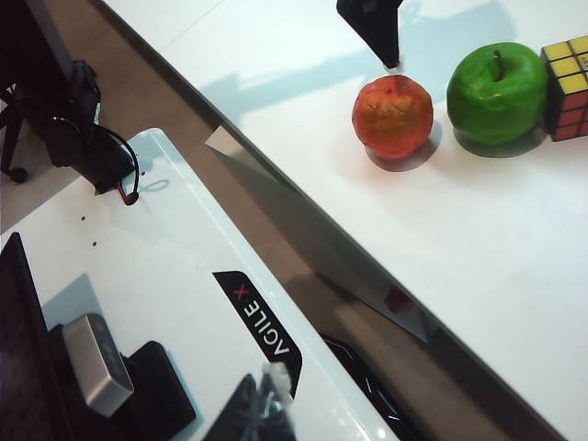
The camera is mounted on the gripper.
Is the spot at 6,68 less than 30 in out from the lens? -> yes
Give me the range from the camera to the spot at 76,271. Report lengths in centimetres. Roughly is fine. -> about 49 cm
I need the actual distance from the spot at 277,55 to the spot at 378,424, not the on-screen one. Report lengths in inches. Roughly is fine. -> about 17 in
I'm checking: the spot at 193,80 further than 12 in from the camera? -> yes
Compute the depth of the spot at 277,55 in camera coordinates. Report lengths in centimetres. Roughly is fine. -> about 55 cm
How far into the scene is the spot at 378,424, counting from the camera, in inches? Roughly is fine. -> about 12 in
